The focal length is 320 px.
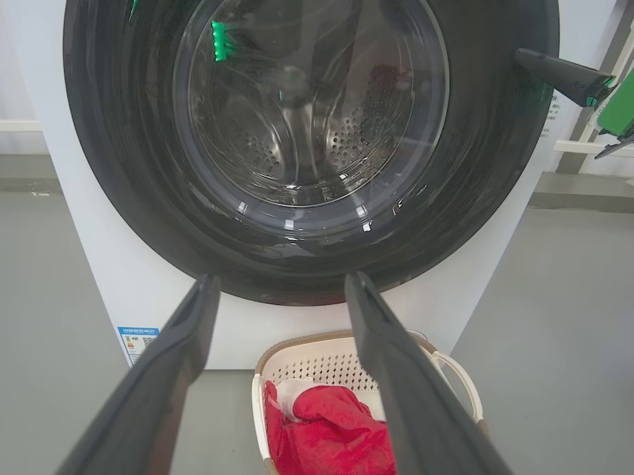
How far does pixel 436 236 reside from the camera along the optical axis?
1.444ft

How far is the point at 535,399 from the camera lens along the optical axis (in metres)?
0.660

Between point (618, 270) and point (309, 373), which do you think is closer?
point (309, 373)

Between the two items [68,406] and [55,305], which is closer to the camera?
[68,406]

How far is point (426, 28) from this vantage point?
340 millimetres

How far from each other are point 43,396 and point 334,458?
19.11 inches

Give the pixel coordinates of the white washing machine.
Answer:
[123,273]

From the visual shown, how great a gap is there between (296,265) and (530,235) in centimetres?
119.6

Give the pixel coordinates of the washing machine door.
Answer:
(123, 165)

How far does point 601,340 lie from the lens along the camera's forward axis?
2.783 feet

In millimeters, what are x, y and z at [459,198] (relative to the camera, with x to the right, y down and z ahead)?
(175, -48, 419)

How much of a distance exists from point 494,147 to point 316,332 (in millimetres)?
373

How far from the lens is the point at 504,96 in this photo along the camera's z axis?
1.175 ft

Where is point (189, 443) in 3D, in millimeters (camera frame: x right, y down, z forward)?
(-195, 319, 462)

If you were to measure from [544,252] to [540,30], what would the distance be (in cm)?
108.9

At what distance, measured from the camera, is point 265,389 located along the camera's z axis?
47.9 cm

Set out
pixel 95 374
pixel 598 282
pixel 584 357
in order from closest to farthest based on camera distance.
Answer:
pixel 95 374 < pixel 584 357 < pixel 598 282

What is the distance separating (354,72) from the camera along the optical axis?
375 millimetres

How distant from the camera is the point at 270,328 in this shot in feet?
1.795
